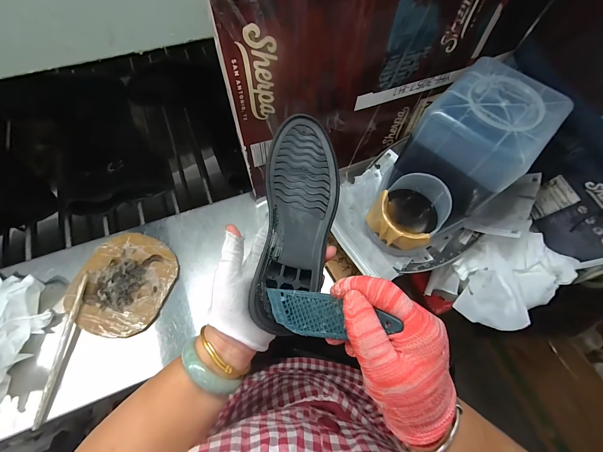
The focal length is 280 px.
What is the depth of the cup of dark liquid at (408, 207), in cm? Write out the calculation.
Endpoints: (436, 177), (386, 245)
True size ≈ 12.0 cm
Size in pixels = √((436 − 386)² + (245 − 177)²) = 84 px
Distance = focal length × true size / size in pixels = 280 × 12.0 / 84 = 40.0 cm
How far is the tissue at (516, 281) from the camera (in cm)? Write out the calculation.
Endpoints: (452, 264), (579, 263)
True size ≈ 19.9 cm
Size in pixels = √((579 − 452)² + (264 − 263)²) = 127 px
Distance = focal length × true size / size in pixels = 280 × 19.9 / 127 = 43.9 cm
